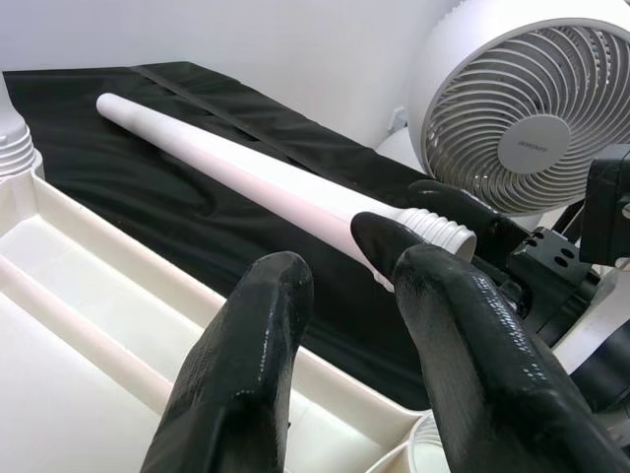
What's the z-distance of the spot at pixel (465, 193) from the camera (centimetres)? Number only. 20.5
Work out how far the spot at pixel (94, 168) is from the camera's viewpoint. Use centimetres. Number only. 33.6
What distance is the spot at pixel (185, 296) from the camera at (centimetres)? Number only. 22.9
what is distance of the spot at pixel (615, 236) to the camera
Use centimetres. Number only. 13.5
In this picture, how far from the camera is the spot at pixel (134, 268) (centimetres)? Number only. 23.9
